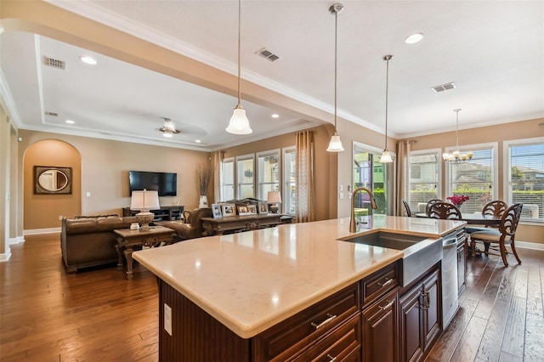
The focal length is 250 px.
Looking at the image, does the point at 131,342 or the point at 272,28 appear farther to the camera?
the point at 272,28

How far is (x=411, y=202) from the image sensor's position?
6.80m

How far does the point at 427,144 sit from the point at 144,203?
266 inches

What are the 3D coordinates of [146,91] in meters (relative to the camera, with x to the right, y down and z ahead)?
(-2.06, -1.48, 4.09)

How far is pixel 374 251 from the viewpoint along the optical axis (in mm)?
1506

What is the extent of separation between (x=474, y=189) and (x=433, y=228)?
471cm

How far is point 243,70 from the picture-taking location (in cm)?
329

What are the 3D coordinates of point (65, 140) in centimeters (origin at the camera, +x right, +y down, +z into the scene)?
(-549, -108, 662)

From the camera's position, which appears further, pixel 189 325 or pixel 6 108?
pixel 6 108

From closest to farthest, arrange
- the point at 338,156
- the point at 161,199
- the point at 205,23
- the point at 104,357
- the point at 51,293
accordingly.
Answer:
1. the point at 104,357
2. the point at 205,23
3. the point at 51,293
4. the point at 338,156
5. the point at 161,199

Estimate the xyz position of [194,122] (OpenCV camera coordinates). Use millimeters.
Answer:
(-1879, -1406, 6004)

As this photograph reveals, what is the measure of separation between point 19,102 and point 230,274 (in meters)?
5.75

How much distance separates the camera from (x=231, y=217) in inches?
183

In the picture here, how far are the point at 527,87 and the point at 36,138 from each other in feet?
33.5

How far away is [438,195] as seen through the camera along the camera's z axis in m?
6.28

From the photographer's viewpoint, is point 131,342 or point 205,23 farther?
point 205,23

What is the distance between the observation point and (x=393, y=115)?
524cm

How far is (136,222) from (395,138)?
6721 mm

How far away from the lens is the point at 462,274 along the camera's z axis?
2746mm

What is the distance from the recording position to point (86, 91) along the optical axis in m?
4.11

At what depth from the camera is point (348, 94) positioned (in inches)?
165

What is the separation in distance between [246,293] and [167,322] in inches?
26.3

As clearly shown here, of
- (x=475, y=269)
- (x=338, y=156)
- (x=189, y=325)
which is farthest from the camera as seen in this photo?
(x=338, y=156)
